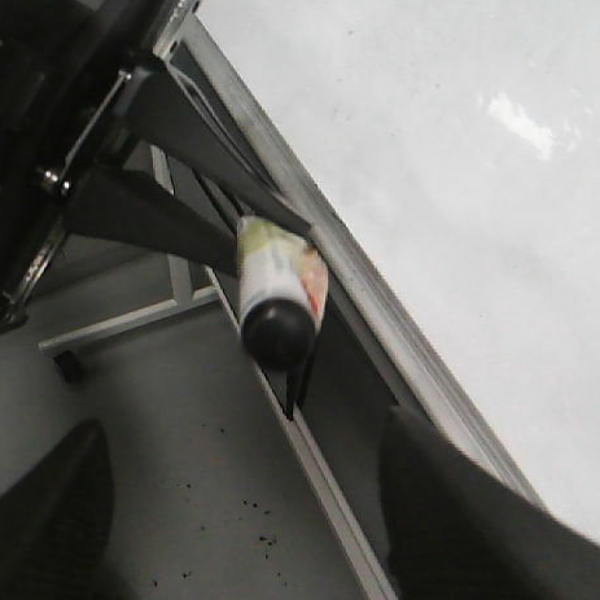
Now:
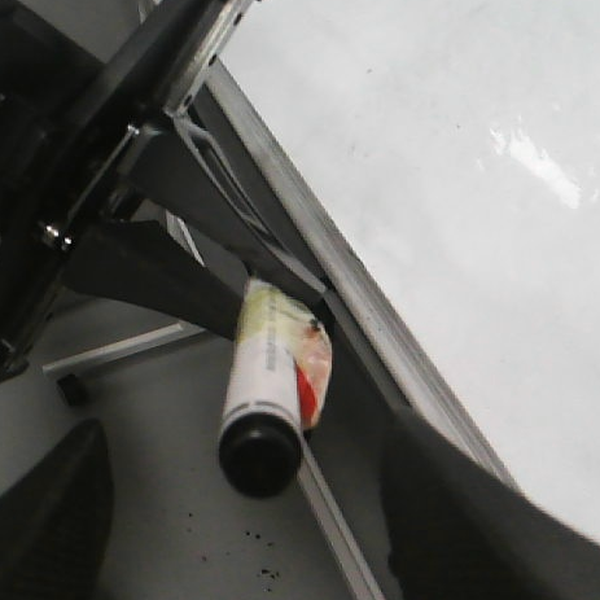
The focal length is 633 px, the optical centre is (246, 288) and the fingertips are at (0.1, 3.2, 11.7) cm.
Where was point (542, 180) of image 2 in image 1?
[519, 136]
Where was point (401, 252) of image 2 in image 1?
[383, 210]
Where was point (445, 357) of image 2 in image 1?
[426, 314]
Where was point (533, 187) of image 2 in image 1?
[511, 142]
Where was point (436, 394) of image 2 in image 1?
[417, 351]
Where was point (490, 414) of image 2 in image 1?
[471, 370]
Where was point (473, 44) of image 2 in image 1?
[451, 3]
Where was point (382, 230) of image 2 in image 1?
[365, 189]
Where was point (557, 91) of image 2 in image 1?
[532, 48]
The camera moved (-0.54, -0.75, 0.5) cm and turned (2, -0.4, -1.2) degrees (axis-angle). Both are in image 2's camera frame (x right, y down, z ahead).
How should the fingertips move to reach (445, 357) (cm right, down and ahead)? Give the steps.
Match in image 1: (426, 314)
Lens distortion: small
With the camera's turn undone = (426, 314) rotated by (-2, 0.4, 1.2) degrees = (430, 340)
Shift in y = 340 − 357 = -17 px
Pixels from centre = 340 − 288 = 52 px
Depth = (focal length × move down − pixels from centre × move ahead) / shift = (633 × (-0.75) − 52 × 0.5) / (-17) = (-474.75 − 26) / (-17) = -500.75 / (-17) = 29.5 cm
Right of the camera = (x − centre x) × depth / focal length = (445 − 246) × 29.5 / 633 = 9.3 cm
Down from the camera = (y − centre y) × depth / focal length = (357 − 288) × 29.5 / 633 = 3.2 cm
From the fingertips = (right, down, depth) − fingertips = (9.3, 3.2, 29.5) − (0.1, 3.2, 11.7) = (9.2, 0.0, 17.8) cm
Between the fingers? no
